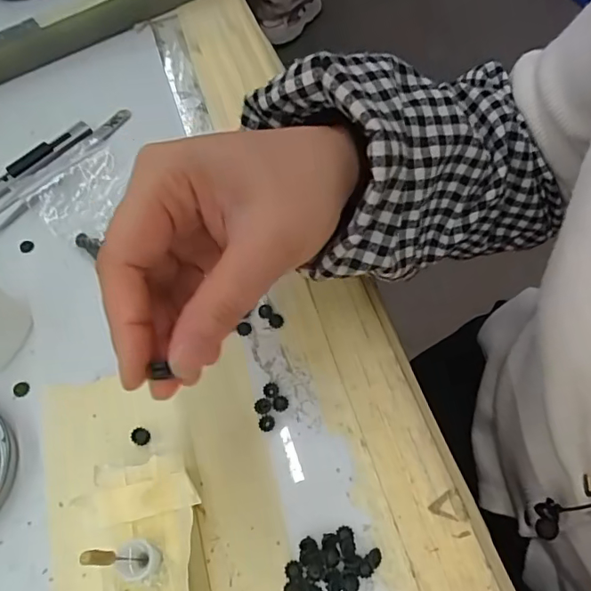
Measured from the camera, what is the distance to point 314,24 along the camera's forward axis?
1729 millimetres

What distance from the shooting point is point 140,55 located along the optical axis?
0.413 metres

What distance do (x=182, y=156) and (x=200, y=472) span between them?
5.91 inches

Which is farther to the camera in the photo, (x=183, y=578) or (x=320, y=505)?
(x=320, y=505)

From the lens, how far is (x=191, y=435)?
10.01 inches

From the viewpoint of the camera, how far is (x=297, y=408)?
256 mm

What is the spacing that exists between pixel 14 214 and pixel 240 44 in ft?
0.674

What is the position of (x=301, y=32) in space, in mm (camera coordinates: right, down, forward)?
(21, -848, 1700)

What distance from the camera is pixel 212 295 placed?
18.3 centimetres

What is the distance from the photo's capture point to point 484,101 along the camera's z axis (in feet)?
0.943

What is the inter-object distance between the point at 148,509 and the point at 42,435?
91mm

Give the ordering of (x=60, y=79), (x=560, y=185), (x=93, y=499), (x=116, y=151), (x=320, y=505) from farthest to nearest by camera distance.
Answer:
(x=60, y=79) → (x=116, y=151) → (x=560, y=185) → (x=320, y=505) → (x=93, y=499)

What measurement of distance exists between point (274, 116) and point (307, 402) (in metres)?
0.142

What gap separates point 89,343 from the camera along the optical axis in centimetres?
28.9

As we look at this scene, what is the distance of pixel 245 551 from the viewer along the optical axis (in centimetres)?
22.4

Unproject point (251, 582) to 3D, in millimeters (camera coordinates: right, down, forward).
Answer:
(-20, 131, 217)

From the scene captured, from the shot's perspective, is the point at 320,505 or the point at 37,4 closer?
the point at 320,505

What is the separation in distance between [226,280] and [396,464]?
0.419 feet

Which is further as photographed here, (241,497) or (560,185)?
(560,185)

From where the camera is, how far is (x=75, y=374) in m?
0.278

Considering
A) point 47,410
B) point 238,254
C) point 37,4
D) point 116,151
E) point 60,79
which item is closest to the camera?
point 238,254

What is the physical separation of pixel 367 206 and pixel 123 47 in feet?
1.008

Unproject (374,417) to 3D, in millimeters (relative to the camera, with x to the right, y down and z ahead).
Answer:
(41, 64, 251)
